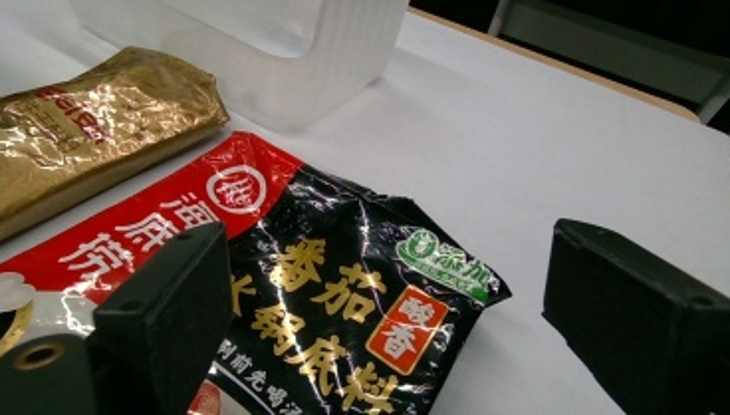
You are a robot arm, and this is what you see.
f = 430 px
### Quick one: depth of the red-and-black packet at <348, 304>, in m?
0.156 m.

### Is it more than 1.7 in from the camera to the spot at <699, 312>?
Yes.

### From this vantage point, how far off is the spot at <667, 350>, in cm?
6.6 cm.

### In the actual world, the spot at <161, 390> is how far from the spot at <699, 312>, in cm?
7.9 cm.

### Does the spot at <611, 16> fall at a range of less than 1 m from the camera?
No.

